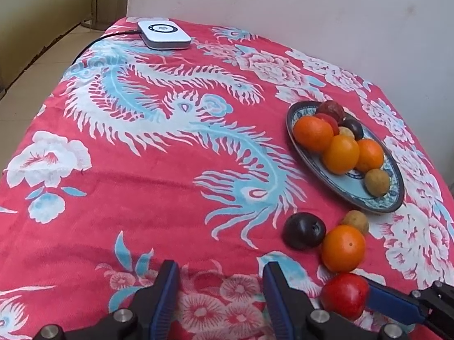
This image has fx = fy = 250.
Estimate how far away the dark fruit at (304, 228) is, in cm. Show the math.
Actual span: about 2.3 cm
Opposite edges: (300, 249), (308, 212)
Span in pixels = sqrt((308 - 300)^2 + (249 - 212)^2) = 38 px
Distance from the camera = focal length * actual span / span in pixels = 250 * 2.3 / 38 = 15.1 cm
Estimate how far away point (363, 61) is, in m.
0.406
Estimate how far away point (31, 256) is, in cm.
11.3
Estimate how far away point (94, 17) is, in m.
1.441
